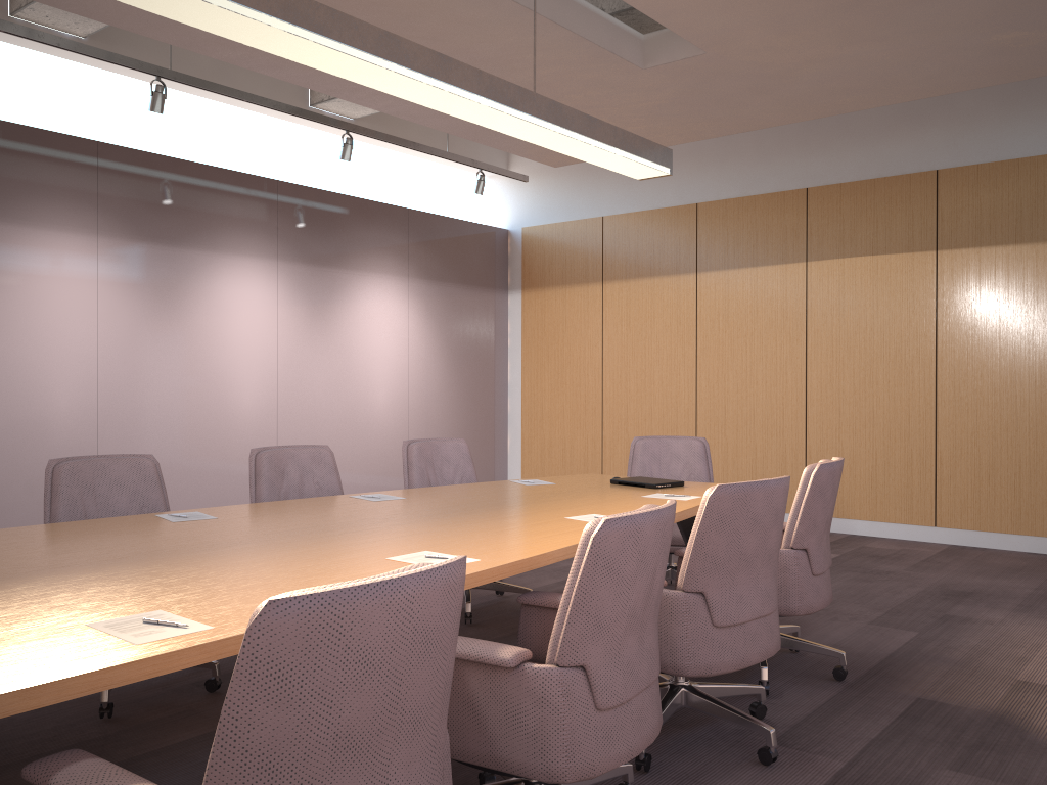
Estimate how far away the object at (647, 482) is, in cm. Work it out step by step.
Edge pixels: (610, 479), (683, 486)
Physical size ~ 38.3 cm
Size in pixels = sqrt((683 - 610)**2 + (486 - 479)**2) = 73 px
Focal length ~ 910 px
Depth = focal length * physical size / size in pixels = 910 * 38.3 / 73 = 477.4 cm
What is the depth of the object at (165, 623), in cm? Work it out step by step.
Edge pixels: (142, 620), (188, 625)
Physical size ~ 9.9 cm
Size in pixels = sqrt((188 - 142)**2 + (625 - 620)**2) = 46 px
Depth = focal length * physical size / size in pixels = 910 * 9.9 / 46 = 195.8 cm
